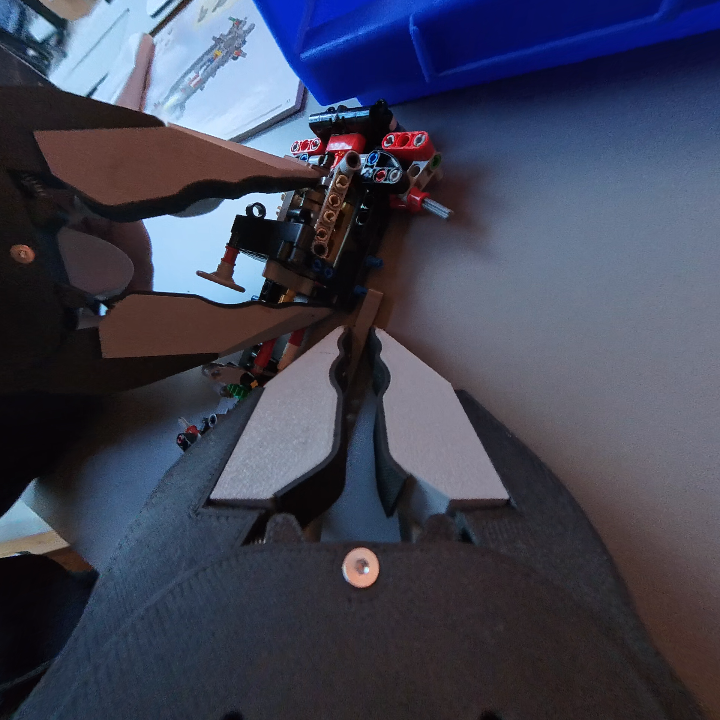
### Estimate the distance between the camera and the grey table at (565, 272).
0.117 m

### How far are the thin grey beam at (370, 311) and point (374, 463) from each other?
0.075 m

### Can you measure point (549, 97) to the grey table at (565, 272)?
0.080 m

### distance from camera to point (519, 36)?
0.107 m

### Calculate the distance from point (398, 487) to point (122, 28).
0.732 m

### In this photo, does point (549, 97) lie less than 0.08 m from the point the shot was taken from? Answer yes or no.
no

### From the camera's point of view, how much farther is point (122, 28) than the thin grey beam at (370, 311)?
0.289 m

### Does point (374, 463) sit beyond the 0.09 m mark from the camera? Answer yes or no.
yes

